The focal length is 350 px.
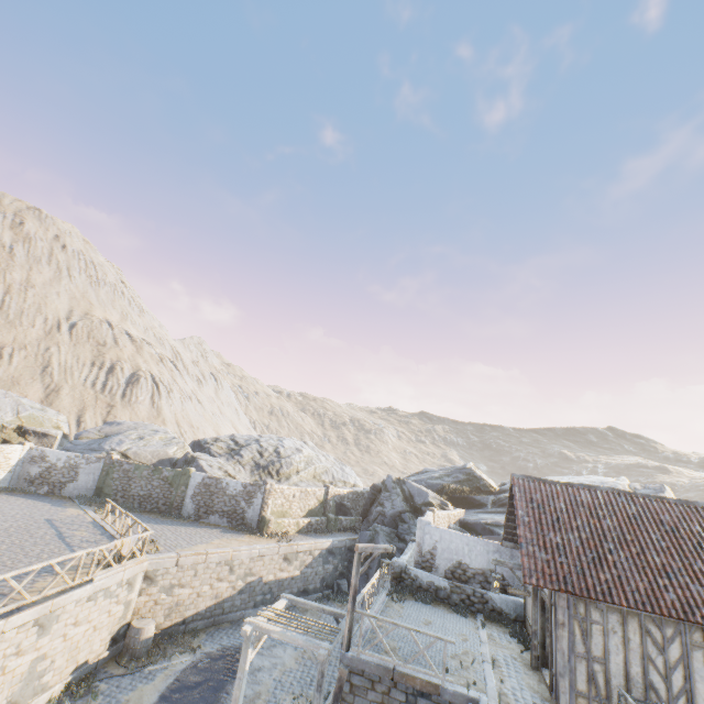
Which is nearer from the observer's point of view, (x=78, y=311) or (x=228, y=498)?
(x=228, y=498)

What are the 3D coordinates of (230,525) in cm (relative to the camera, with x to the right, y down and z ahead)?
(-824, 1174, 2386)

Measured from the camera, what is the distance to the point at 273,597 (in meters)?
20.3

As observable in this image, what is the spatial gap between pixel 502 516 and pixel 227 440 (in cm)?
2639

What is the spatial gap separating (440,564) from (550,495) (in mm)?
7077

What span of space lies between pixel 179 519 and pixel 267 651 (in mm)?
11068

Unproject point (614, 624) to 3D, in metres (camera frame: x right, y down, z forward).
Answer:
(7.28, 7.56, 9.77)

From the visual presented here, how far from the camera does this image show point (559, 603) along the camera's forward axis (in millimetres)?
10219

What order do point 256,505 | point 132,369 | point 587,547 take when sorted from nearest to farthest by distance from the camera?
point 587,547
point 256,505
point 132,369

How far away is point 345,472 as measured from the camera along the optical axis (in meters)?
39.1

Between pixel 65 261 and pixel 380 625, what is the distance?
89.4 meters

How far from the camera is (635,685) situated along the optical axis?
929 centimetres

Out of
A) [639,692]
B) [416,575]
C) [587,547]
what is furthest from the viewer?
[416,575]

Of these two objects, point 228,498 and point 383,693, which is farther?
point 228,498

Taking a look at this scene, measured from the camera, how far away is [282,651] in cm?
1628

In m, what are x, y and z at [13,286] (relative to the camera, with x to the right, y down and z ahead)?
(-54.23, -10.49, 56.44)

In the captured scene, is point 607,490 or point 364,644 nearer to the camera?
point 364,644

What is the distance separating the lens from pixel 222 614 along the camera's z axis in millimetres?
18062

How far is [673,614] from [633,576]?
1074 millimetres

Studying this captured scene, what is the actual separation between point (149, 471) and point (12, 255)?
62.6 metres

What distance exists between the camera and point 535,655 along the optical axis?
11648mm

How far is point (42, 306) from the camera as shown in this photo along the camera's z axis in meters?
57.9

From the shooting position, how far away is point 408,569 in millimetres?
17203
